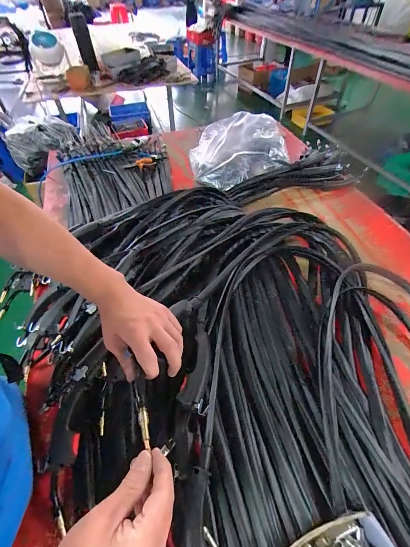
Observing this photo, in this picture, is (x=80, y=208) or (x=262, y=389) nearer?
(x=262, y=389)

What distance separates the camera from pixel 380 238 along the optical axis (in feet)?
3.003

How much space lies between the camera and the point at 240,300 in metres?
0.714

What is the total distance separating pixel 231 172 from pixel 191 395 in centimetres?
84.1

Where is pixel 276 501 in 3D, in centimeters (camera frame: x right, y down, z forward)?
(12.5, 40.0, 47.0)

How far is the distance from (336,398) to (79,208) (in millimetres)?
1042

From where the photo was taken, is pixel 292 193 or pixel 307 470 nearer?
pixel 307 470

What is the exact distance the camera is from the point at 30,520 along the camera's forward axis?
461 millimetres

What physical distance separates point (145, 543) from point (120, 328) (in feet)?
0.739

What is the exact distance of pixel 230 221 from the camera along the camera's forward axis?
2.836ft

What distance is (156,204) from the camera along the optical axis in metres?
0.908

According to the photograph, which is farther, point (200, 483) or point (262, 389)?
point (262, 389)

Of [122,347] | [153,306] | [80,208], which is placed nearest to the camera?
[122,347]

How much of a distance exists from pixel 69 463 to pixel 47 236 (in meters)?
0.409

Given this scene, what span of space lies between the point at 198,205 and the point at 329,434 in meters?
0.710

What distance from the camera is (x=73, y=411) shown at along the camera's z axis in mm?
530

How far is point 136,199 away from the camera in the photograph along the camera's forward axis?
3.318 feet

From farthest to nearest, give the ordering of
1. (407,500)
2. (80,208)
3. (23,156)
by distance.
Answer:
(23,156) → (80,208) → (407,500)

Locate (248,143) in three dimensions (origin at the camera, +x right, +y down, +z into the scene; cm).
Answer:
(19.1, -56.4, 116.0)

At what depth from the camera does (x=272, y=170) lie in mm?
1092

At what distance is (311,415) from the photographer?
0.558 meters

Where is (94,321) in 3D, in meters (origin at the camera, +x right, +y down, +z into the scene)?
(-0.226, 0.098, 0.546)

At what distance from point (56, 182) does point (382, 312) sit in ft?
4.300
